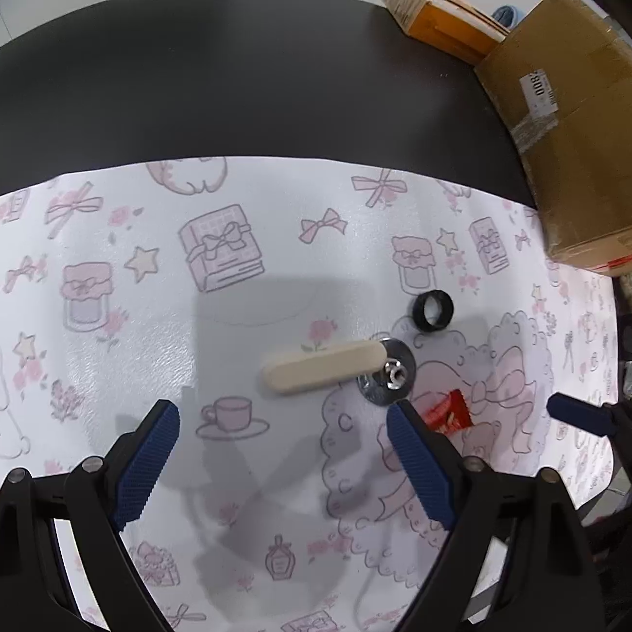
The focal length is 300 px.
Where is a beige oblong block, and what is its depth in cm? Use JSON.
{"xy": [290, 372], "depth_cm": 13.5}
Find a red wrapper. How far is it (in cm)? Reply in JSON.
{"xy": [450, 415], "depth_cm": 13.9}
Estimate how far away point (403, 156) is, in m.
0.165
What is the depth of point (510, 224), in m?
0.179
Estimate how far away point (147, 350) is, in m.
0.129
